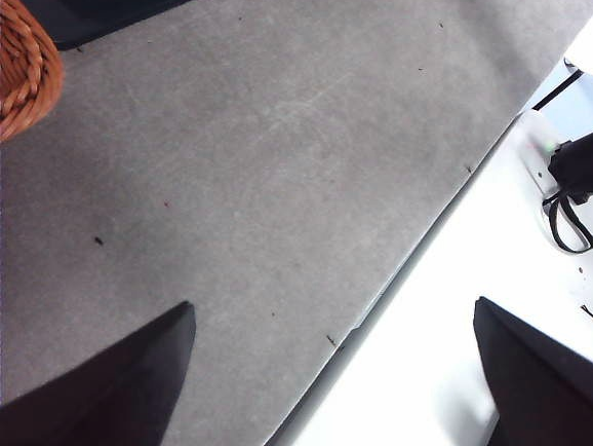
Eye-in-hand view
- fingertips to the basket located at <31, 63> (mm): 194
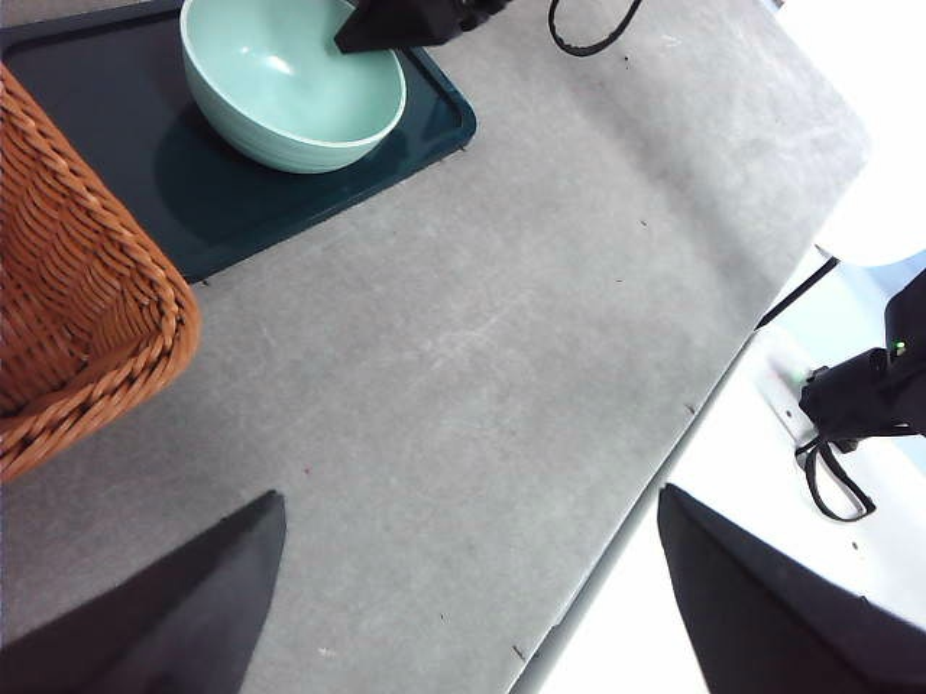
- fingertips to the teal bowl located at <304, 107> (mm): 360
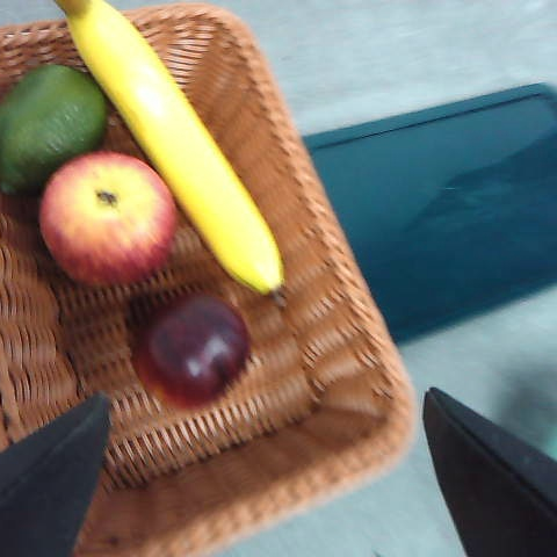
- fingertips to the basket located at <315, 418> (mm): 192
